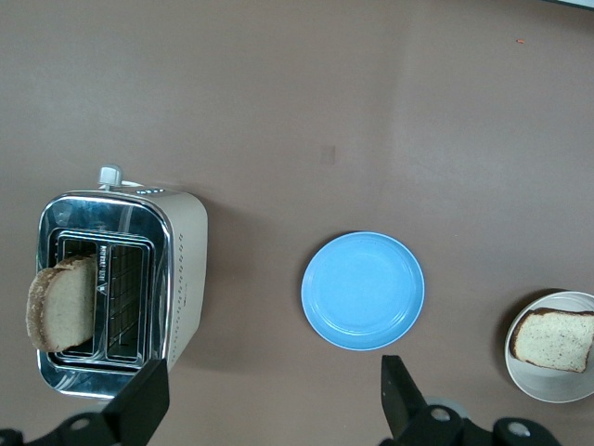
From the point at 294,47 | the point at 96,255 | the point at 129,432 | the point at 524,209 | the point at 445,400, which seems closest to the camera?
the point at 129,432

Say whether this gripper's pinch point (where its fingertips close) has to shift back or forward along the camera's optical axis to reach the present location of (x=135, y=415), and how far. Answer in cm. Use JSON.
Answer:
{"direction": "back", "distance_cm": 4.5}

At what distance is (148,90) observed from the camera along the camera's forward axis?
0.552m

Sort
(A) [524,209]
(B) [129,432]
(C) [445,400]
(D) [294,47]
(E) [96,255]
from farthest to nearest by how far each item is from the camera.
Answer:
(C) [445,400], (A) [524,209], (D) [294,47], (E) [96,255], (B) [129,432]

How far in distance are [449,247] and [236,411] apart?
18.32 inches

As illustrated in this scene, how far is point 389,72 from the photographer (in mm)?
552

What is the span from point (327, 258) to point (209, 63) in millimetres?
354

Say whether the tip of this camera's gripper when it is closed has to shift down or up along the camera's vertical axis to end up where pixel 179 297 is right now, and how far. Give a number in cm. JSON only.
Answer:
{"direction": "down", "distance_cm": 2.5}

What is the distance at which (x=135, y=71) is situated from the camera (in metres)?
0.547

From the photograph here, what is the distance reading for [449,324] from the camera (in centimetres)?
61.4

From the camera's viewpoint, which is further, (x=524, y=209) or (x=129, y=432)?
(x=524, y=209)

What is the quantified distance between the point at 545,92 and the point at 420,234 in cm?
29.3

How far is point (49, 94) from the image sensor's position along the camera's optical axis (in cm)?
55.1

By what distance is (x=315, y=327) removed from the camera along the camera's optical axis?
0.587 m

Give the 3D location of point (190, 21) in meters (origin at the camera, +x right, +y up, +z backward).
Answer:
(-0.165, 0.309, -0.537)

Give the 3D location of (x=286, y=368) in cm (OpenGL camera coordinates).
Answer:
(-2.4, -24.5, -62.1)

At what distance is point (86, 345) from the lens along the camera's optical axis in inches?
16.60

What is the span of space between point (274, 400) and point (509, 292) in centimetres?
44.6

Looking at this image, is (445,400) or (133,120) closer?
(133,120)

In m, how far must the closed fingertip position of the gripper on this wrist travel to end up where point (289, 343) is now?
0.471

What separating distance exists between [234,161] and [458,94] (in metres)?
0.366

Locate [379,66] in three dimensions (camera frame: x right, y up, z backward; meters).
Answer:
(0.121, 0.246, -0.550)

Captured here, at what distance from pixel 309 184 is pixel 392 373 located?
461 mm

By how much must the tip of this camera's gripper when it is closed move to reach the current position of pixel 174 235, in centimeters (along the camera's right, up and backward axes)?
(-13.5, 5.2, -25.1)

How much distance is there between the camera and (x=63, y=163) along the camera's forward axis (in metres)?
0.566

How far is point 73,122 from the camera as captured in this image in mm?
557
